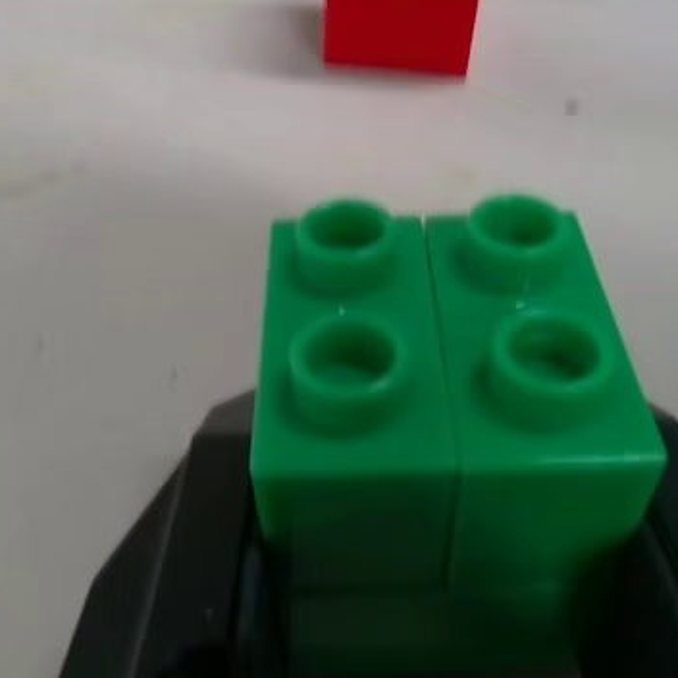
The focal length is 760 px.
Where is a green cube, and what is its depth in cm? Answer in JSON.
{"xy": [353, 438], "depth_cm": 6.5}
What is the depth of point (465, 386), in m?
0.07
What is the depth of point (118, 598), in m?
0.06
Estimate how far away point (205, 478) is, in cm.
7.5
